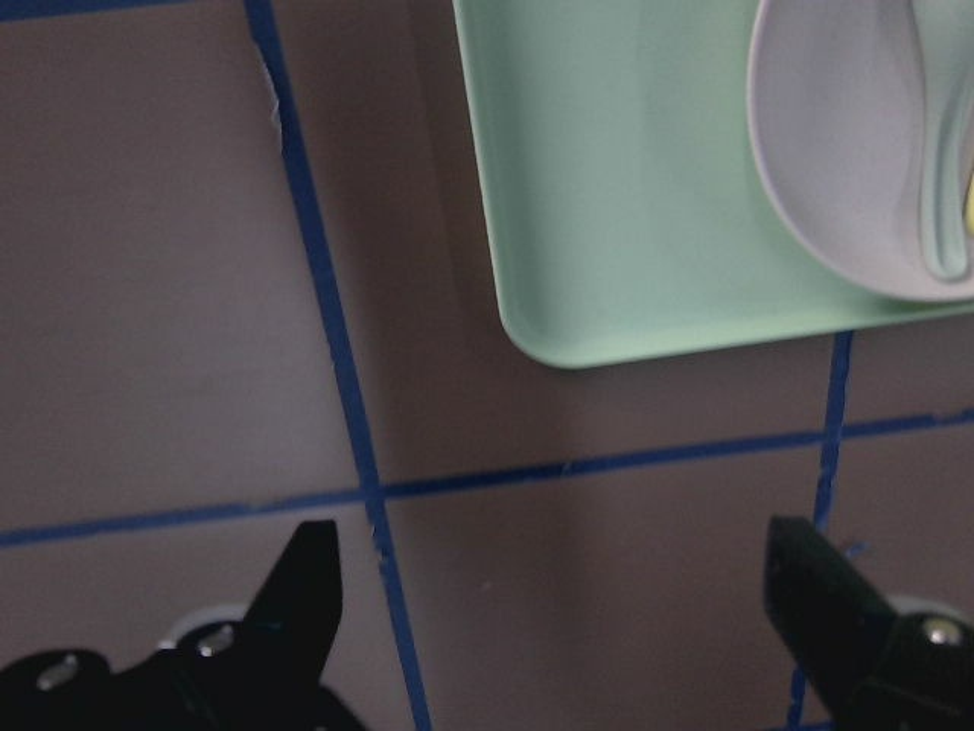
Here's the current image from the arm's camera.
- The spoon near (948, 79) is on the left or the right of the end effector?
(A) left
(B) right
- (B)
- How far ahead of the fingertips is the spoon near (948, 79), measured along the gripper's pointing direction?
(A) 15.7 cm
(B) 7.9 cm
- (A)
